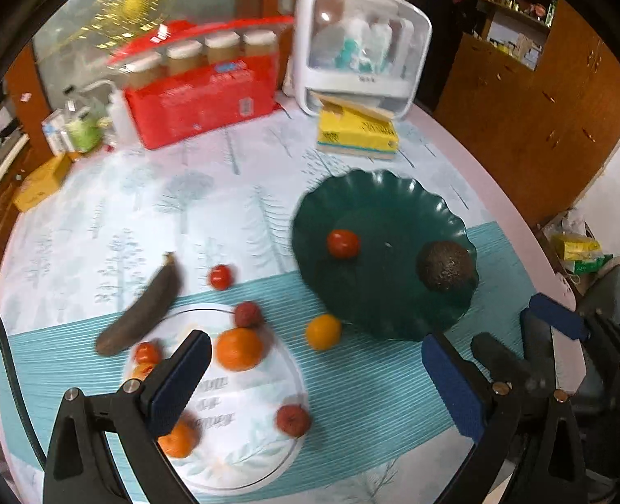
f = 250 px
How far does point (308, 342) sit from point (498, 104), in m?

1.940 m.

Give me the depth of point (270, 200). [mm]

330 mm.

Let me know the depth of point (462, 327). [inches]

9.9 in.

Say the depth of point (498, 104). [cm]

113.5 cm.

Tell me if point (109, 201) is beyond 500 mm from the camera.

No.

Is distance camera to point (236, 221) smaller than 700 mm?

Yes.

